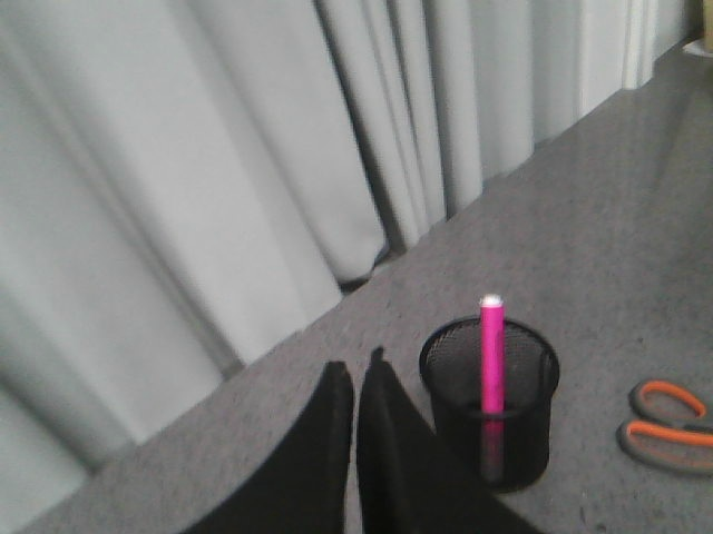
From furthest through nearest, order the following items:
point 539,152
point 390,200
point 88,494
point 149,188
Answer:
point 539,152
point 390,200
point 88,494
point 149,188

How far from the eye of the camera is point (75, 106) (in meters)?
0.38

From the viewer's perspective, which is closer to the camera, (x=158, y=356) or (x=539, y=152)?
(x=158, y=356)

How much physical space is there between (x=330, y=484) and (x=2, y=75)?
357mm

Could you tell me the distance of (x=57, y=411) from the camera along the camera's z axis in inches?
17.35

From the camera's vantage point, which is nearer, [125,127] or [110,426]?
[125,127]

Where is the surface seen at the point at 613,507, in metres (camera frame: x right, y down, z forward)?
(0.169, 0.174, 0.367)

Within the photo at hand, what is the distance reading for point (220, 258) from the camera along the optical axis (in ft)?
1.53

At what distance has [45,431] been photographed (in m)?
0.42

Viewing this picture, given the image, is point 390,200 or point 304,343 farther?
point 390,200

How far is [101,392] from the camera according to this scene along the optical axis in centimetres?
43.4

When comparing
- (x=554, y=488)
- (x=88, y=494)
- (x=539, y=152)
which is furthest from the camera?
(x=539, y=152)

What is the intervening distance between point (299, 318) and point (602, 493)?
299 millimetres

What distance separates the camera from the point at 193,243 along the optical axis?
44.8 centimetres

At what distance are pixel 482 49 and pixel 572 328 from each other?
0.34m

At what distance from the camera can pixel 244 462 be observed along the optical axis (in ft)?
1.47

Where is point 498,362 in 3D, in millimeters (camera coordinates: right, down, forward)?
(95, 79, 371)

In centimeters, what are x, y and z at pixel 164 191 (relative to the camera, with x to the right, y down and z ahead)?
(-14.6, -4.0, 41.7)

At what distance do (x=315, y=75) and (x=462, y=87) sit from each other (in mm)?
197

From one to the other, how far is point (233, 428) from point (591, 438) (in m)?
0.29

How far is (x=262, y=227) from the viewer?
0.47m

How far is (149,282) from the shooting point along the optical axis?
444 millimetres

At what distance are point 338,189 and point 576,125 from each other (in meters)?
0.42
